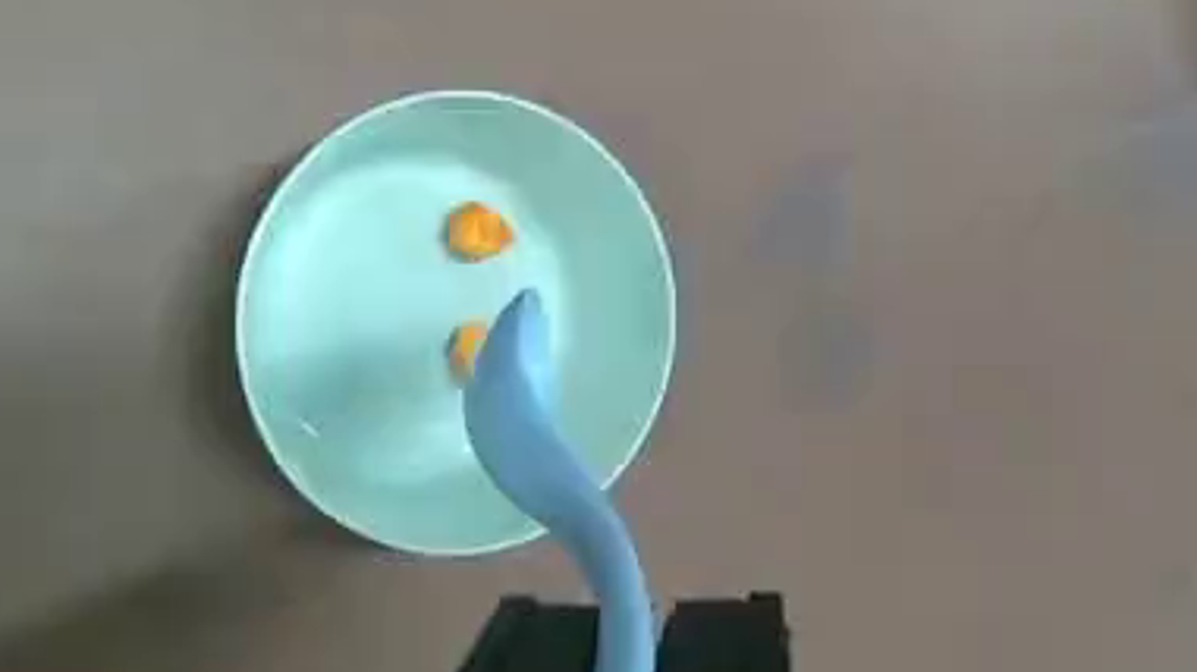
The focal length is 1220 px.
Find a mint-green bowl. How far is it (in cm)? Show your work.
Location: (356, 296)
Edges: (455, 92), (455, 554)
Apparent size = 554 - 92 = 462 px
Actual size ≈ 12.1 cm
Depth = focal length * actual size / apparent size = 1220 * 12.1 / 462 = 32.0 cm
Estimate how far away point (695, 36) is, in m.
0.406
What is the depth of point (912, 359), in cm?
45.9
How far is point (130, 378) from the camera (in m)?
0.310
